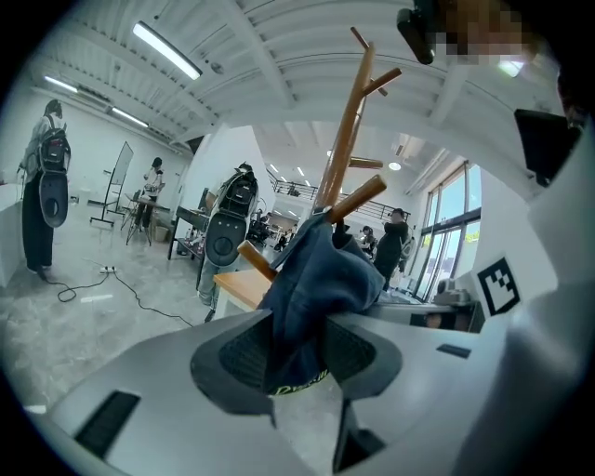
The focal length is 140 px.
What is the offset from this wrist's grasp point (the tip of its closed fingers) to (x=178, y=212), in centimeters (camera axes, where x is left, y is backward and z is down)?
(189.0, -171.9, -49.2)

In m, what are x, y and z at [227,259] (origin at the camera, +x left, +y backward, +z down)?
(0.608, -1.158, 0.176)

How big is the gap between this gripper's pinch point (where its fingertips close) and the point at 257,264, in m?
0.085

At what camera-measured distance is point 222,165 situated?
2.717m

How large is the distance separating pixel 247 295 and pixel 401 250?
91.45 inches

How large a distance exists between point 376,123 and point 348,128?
1.969 meters

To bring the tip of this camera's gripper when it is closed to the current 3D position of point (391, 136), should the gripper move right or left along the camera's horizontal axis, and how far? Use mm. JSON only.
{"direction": "right", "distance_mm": 3266}

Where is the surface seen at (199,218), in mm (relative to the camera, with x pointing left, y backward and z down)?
(1234, -1574, -280)

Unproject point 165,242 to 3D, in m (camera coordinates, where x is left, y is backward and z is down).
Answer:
(2.857, -2.428, 0.049)

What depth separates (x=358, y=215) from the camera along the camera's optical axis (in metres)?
6.019

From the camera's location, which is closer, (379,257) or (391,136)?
(379,257)

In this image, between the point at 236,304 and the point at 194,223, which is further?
the point at 194,223

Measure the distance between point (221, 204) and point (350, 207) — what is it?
1202 millimetres

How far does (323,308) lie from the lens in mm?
98

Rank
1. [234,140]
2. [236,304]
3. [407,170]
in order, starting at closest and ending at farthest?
[236,304], [234,140], [407,170]

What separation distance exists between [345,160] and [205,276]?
154.9cm

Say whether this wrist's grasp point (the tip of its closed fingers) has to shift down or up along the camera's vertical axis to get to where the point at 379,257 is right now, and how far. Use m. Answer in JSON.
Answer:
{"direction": "down", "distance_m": 0.239}

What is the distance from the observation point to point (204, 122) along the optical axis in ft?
7.717

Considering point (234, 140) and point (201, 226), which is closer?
point (201, 226)

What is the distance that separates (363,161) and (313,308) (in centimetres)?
22.9

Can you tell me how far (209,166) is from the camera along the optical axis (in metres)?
2.419

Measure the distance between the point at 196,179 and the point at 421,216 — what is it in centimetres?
740.4

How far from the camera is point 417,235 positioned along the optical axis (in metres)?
4.640

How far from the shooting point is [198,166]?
2.176 m

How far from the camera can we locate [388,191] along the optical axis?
225.66 inches

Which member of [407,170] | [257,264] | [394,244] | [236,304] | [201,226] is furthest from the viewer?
[407,170]

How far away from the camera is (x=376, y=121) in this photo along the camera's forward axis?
130.4cm
